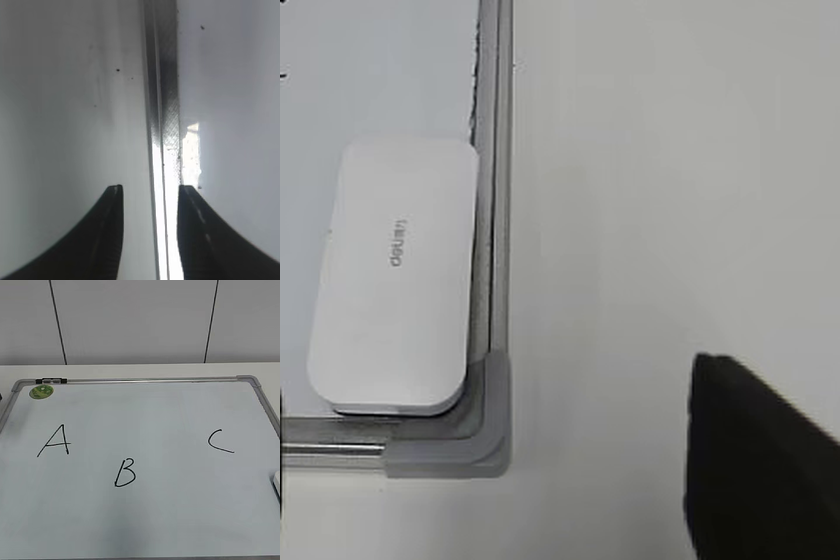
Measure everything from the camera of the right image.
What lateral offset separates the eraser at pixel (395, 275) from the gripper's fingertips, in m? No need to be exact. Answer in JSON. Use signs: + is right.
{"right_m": -0.03}
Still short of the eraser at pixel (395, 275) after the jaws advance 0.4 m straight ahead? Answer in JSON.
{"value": false}
